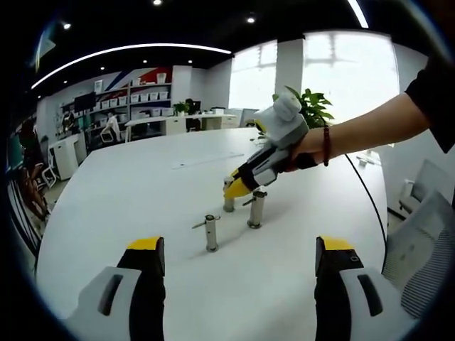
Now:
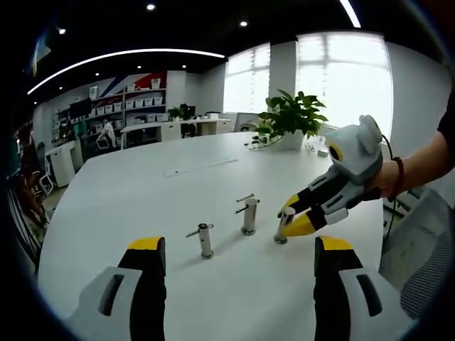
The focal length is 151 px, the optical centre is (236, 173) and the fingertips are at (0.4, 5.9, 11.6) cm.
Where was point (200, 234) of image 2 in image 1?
[207, 225]
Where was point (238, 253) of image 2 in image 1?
[243, 246]
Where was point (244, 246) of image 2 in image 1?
[250, 240]
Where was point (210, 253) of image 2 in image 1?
[215, 247]
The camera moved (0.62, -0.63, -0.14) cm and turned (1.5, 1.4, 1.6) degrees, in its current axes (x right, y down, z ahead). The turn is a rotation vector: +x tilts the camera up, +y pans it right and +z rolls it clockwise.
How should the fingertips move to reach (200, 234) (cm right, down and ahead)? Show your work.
Match in image 1: (207, 225)
Lens distortion: small
Without the rotation = (207, 225) rotated by (-1.5, -1.4, -1.6) degrees = (204, 231)
Disparity in x = 204 - 200 = 4 px, too small to triangulate
Depth ≈ 17.4 cm
Right of the camera ≈ -4.5 cm
Down from the camera ≈ 7.6 cm
Offset = (right, down, depth) - fingertips = (-4.5, 7.6, 17.4) - (0.4, 5.9, 11.6) = (-4.9, 1.7, 5.8) cm
Between the fingers? no
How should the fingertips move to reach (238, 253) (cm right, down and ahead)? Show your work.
Match in image 1: (243, 246)
Lens distortion: small
Without the rotation = (243, 246) rotated by (-1.5, -1.4, -1.6) degrees = (241, 251)
Disparity in x = 241 - 238 = 3 px, too small to triangulate
Depth ≈ 20.8 cm
Right of the camera ≈ 0.2 cm
Down from the camera ≈ 12.2 cm
Offset = (right, down, depth) - fingertips = (0.2, 12.2, 20.8) - (0.4, 5.9, 11.6) = (-0.2, 6.3, 9.2) cm
Between the fingers? no
